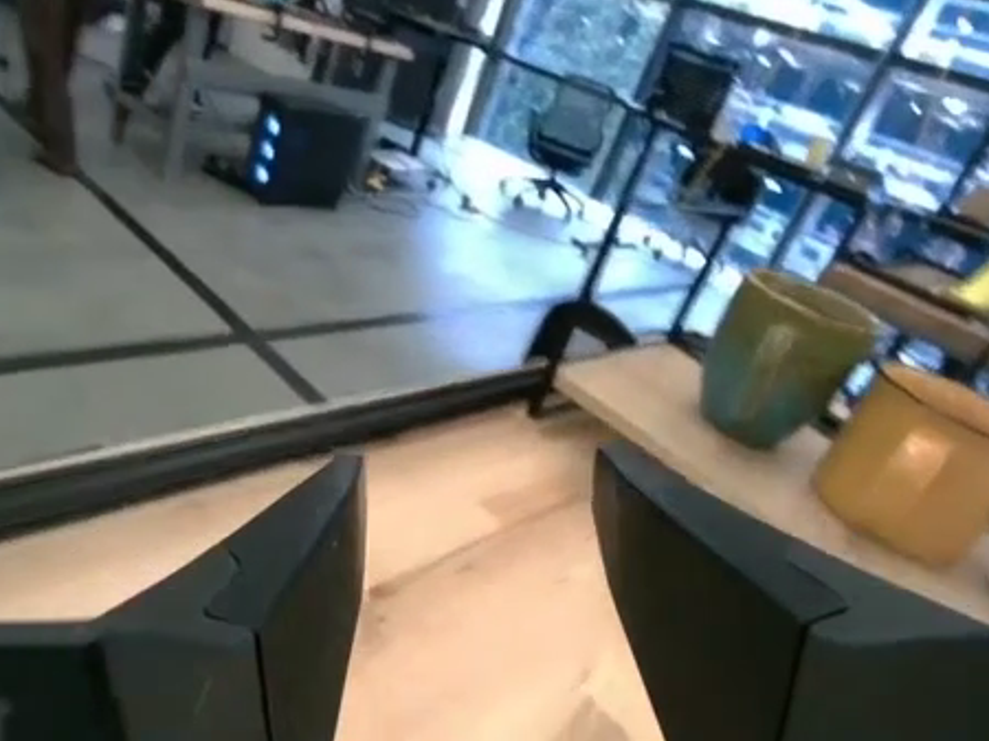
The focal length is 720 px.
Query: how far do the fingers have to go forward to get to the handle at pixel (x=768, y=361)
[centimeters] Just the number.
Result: 34.7
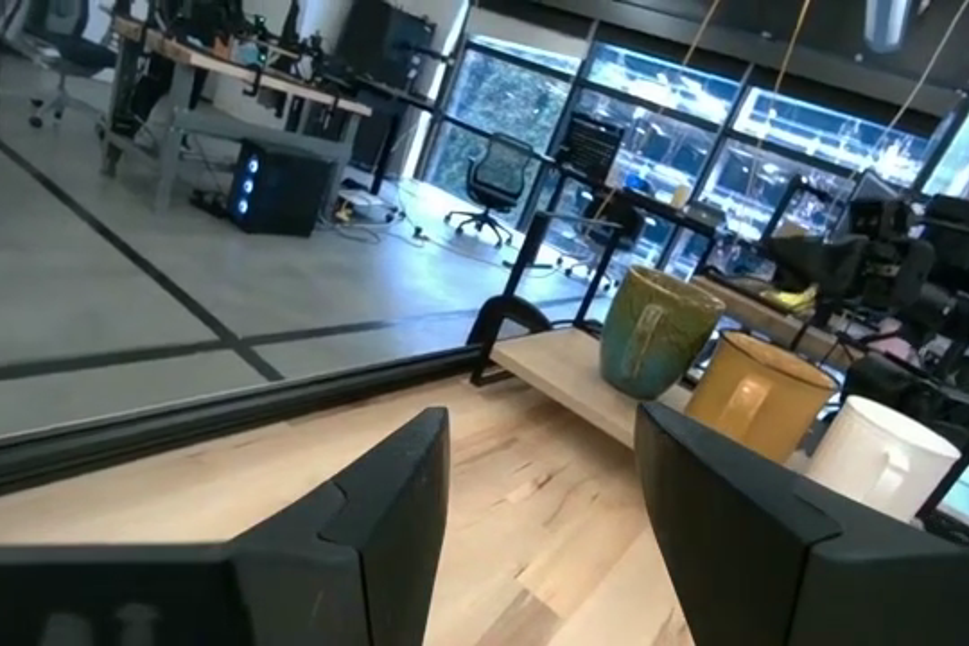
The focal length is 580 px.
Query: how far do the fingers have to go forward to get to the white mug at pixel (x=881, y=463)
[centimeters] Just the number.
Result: 28.3
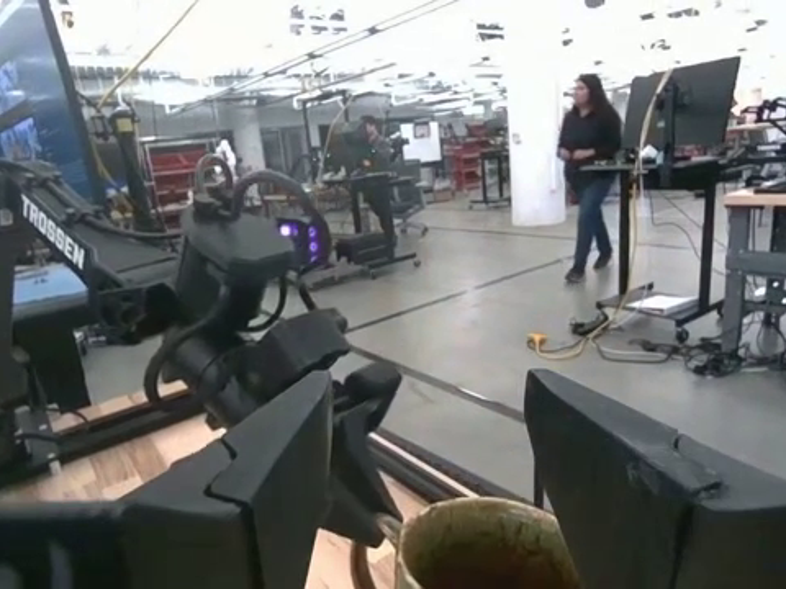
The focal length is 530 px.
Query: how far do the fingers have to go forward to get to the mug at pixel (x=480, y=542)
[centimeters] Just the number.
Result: 14.4
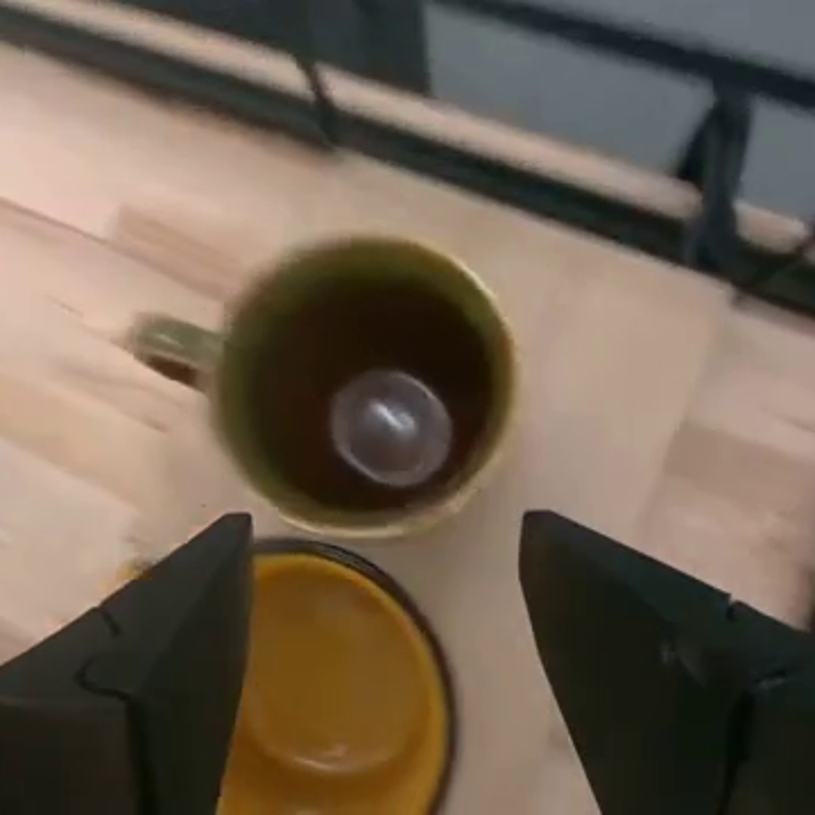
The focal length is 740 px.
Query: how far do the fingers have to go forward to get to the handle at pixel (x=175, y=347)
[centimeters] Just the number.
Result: 29.7
